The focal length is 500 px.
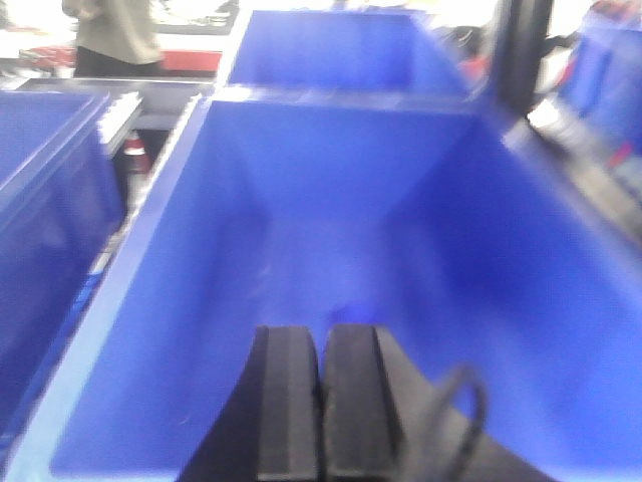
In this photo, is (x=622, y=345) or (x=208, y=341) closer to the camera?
(x=622, y=345)

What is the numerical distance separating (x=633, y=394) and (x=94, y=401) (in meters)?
0.328

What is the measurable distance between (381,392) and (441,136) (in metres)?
0.555

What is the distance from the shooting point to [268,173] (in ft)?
2.071

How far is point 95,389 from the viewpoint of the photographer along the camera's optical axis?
26.2cm

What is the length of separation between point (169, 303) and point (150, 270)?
0.162 feet

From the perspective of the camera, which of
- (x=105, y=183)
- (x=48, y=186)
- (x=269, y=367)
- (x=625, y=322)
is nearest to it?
(x=269, y=367)

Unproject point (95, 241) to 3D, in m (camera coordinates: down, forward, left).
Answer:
(0.020, 0.568, 0.256)

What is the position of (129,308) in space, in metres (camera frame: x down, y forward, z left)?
(0.052, 0.308, 0.118)

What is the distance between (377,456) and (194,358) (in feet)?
1.379

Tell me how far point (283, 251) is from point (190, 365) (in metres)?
0.200

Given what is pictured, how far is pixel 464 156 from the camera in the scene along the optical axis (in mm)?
615

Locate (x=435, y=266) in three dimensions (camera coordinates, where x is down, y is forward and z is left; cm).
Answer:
(5.1, 59.5, -13.8)

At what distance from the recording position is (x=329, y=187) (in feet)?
2.114

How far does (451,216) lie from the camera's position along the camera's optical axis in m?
0.655

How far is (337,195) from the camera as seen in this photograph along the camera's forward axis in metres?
0.651

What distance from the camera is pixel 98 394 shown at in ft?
0.872

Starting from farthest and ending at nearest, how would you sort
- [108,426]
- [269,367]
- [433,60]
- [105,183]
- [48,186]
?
[433,60]
[105,183]
[48,186]
[108,426]
[269,367]

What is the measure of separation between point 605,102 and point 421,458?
0.996 metres

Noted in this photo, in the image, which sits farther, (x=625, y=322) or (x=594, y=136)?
(x=594, y=136)

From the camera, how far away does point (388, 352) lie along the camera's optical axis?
0.099 meters

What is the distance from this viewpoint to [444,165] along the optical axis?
629 mm

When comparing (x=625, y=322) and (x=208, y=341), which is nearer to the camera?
(x=625, y=322)
